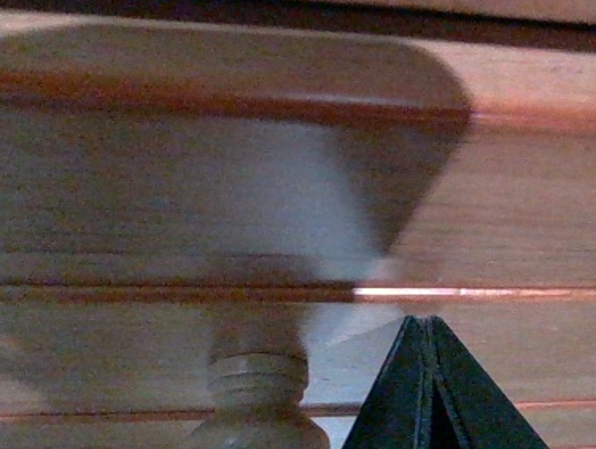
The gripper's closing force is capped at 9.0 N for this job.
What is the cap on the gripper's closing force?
9.0 N

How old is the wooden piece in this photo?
The photo doesn't show its age, so I can't tell.

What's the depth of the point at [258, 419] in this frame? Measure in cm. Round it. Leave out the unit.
11

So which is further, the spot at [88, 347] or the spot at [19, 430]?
spot at [19, 430]

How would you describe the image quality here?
The picture is grainy and rather soft, with little fine detail.

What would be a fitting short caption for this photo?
Close-up of shadowed wooden furniture

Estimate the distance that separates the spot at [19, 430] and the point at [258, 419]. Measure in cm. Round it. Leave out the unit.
7

